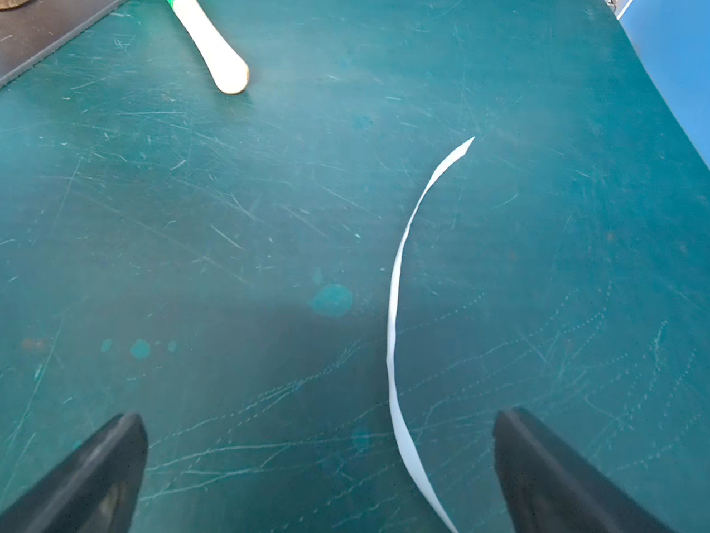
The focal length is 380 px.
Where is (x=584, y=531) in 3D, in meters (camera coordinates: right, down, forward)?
(0.042, 0.045, 0.080)

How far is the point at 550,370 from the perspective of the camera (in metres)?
0.187

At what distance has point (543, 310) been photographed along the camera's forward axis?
0.200 metres

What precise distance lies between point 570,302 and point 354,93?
0.172 m

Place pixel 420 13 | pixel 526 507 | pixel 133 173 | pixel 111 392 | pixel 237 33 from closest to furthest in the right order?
pixel 526 507 < pixel 111 392 < pixel 133 173 < pixel 237 33 < pixel 420 13

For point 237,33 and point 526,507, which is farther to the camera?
point 237,33

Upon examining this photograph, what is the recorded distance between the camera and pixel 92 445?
0.080 meters

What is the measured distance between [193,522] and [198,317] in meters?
0.072

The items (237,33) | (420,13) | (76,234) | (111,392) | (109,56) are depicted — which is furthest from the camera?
(420,13)

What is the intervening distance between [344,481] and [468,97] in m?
0.235

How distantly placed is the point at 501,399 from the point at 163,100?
0.244 meters

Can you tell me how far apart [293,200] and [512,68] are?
0.674ft

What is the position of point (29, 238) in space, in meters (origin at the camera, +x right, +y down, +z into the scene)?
(-0.163, -0.013, 0.169)

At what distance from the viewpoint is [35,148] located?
0.191 m

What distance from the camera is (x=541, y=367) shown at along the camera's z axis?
18.7cm

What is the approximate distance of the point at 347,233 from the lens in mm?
201

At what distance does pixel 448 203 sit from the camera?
22.0 cm

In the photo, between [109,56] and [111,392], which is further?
[109,56]

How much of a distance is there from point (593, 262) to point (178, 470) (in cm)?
22.1

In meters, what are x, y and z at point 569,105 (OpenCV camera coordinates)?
(0.151, -0.109, 0.278)

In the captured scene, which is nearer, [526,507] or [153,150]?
[526,507]

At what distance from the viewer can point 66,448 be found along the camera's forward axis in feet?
0.456

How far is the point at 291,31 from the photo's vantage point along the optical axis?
270mm
